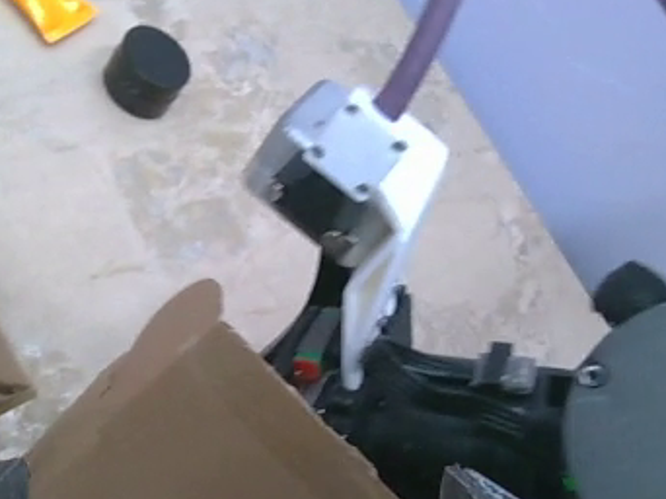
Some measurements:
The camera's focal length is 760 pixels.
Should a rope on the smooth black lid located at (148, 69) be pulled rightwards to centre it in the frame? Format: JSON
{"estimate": "yes"}
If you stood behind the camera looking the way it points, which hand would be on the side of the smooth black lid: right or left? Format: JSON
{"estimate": "left"}
